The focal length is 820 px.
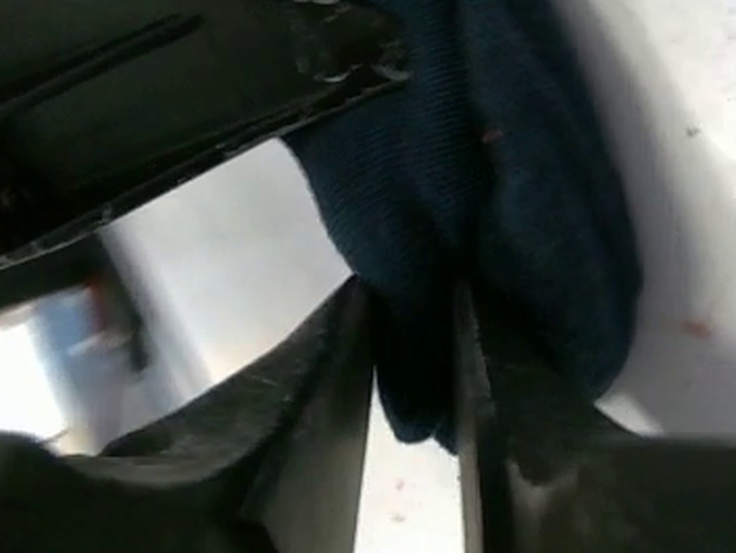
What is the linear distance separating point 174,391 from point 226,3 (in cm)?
37.2

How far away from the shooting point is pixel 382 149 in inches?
5.25

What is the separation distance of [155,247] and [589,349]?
0.32 m

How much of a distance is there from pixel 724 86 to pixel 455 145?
0.04m

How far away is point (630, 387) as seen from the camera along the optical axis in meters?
0.14

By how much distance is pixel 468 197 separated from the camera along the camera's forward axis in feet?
0.42

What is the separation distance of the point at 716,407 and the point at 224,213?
0.21 meters

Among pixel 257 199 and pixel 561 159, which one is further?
pixel 257 199

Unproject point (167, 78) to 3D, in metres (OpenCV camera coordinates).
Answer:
(-0.032, -0.032, 0.132)

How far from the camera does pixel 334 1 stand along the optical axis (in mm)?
124

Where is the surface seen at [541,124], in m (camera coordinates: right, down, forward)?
(0.025, -0.022, 0.118)

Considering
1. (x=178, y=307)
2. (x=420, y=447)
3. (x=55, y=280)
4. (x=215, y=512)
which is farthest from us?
(x=55, y=280)

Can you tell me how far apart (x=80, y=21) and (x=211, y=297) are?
228 millimetres

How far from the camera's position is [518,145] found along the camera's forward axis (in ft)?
0.39

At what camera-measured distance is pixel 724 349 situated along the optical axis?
11.7cm

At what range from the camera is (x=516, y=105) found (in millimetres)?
118

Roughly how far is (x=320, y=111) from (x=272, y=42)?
0.043ft

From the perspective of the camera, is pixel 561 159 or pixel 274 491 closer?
pixel 274 491

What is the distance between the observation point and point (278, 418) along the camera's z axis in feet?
0.29

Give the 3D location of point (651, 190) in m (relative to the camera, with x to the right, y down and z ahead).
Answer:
(0.042, -0.013, 0.119)

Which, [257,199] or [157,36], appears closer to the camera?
[157,36]

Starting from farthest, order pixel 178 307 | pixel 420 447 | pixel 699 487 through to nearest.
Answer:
pixel 178 307 > pixel 420 447 > pixel 699 487

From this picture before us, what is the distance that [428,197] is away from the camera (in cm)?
13.1
